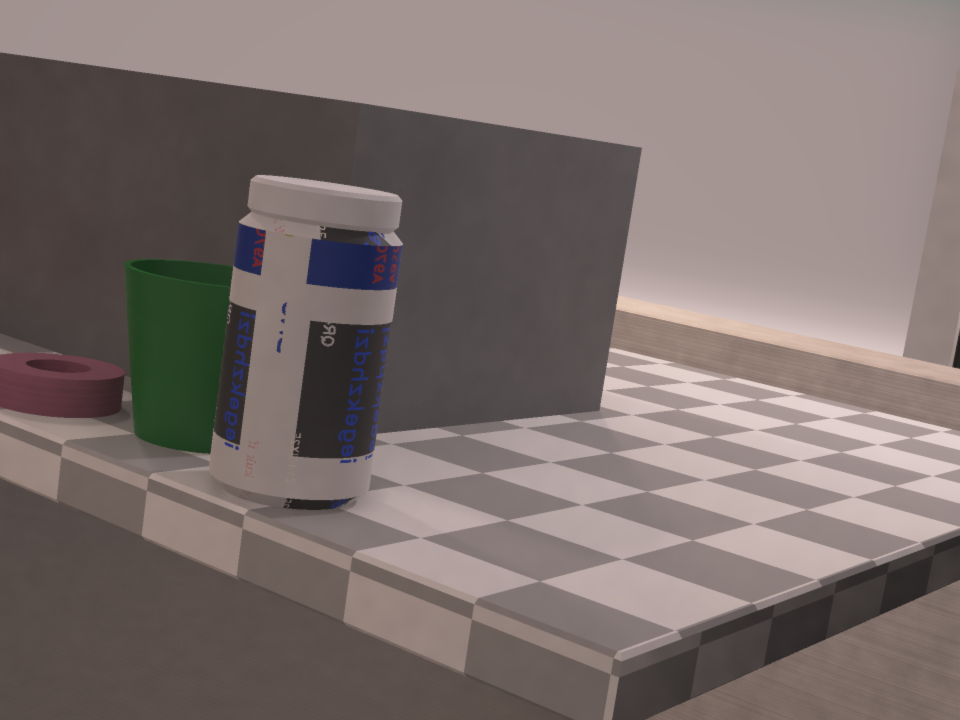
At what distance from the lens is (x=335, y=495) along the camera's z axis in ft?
2.007

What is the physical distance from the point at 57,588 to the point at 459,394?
2115 millimetres

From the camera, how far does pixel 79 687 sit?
232.3cm

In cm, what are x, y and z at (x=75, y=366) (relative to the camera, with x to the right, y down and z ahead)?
(-20.7, 0.3, 75.4)

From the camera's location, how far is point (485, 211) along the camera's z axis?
2.670 feet

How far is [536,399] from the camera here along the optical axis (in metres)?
0.891

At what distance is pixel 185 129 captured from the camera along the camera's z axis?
0.799 meters

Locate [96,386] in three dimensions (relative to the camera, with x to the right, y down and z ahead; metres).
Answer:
(-0.187, 0.013, 0.719)

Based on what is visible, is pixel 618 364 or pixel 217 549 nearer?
pixel 217 549

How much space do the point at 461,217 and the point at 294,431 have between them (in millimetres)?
235

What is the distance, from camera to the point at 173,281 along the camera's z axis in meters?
0.658

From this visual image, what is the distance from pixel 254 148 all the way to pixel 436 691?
74.23 inches

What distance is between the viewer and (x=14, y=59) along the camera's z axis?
2.929 ft

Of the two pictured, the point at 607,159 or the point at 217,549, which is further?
the point at 607,159

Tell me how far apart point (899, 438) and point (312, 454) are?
54.7 cm

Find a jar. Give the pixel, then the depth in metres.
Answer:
(306, 343), 0.594 metres

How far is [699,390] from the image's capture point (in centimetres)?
109.9

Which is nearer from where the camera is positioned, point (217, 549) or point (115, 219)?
point (217, 549)
